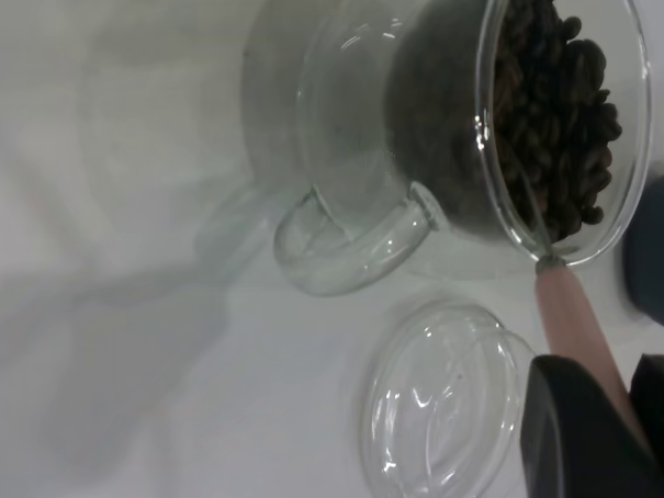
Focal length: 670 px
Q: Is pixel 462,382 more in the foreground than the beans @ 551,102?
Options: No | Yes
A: No
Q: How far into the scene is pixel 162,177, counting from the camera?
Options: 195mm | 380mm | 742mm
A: 195mm
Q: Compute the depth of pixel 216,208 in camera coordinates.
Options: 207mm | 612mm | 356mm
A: 207mm
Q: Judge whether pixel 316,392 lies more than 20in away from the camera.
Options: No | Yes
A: No
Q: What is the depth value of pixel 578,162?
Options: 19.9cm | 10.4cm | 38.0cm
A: 19.9cm
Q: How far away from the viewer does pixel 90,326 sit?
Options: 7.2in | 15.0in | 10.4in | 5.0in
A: 7.2in
